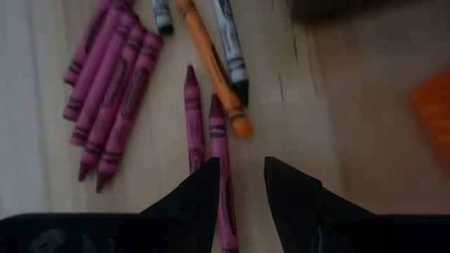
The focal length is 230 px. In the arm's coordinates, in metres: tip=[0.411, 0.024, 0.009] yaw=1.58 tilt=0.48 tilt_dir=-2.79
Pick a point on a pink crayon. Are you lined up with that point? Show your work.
Pink crayon: at (99, 134)
Spot straight below the gripper: (248, 167)
Offset right in the picture ~ -0.081 m
Offset up in the picture ~ 0.018 m
Picture right, in the arm's axes = (cos(yaw), sin(yaw)) = (cos(1.58), sin(1.58)) = (-0.009, 1.000)
Picture up, in the arm's axes = (-sin(yaw), cos(yaw)) = (-1.000, -0.009)
Move = offset right * picture right + offset up * picture up = -0.081 * (-0.009, 1.000) + 0.018 * (-1.000, -0.009) = (-0.017, -0.081) m
New position = tip + move = (0.411, 0.024) + (-0.017, -0.081) = (0.394, -0.057) m
Length of the move = sqrt((-0.017)**2 + (-0.081)**2) = 0.083 m
Lined up (within 0.02 m)? 0.083 >= 0.02, so no
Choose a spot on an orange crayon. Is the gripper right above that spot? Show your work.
Orange crayon: at (241, 124)
Spot straight below the gripper: (248, 167)
Offset right in the picture ~ -0.003 m
Offset up in the picture ~ 0.022 m
Picture right, in the arm's axes = (cos(yaw), sin(yaw)) = (cos(1.58), sin(1.58)) = (-0.009, 1.000)
Picture up, in the arm's axes = (-sin(yaw), cos(yaw)) = (-1.000, -0.009)
Move = offset right * picture right + offset up * picture up = -0.003 * (-0.009, 1.000) + 0.022 * (-1.000, -0.009) = (-0.022, -0.003) m
New position = tip + move = (0.411, 0.024) + (-0.022, -0.003) = (0.389, 0.021) m
Length of the move = sqrt((-0.022)**2 + (-0.003)**2) = 0.022 m
Lined up (within 0.02 m)? 0.022 >= 0.02, so no
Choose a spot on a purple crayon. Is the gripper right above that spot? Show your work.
Purple crayon: at (149, 53)
Spot straight below the gripper: (248, 167)
Offset right in the picture ~ -0.051 m
Offset up in the picture ~ 0.060 m
Picture right, in the arm's axes = (cos(yaw), sin(yaw)) = (cos(1.58), sin(1.58)) = (-0.009, 1.000)
Picture up, in the arm's axes = (-sin(yaw), cos(yaw)) = (-1.000, -0.009)
Move = offset right * picture right + offset up * picture up = -0.051 * (-0.009, 1.000) + 0.060 * (-1.000, -0.009) = (-0.060, -0.052) m
New position = tip + move = (0.411, 0.024) + (-0.060, -0.052) = (0.351, -0.028) m
Length of the move = sqrt((-0.060)**2 + (-0.052)**2) = 0.079 m
Lined up (within 0.02 m)? 0.079 >= 0.02, so no
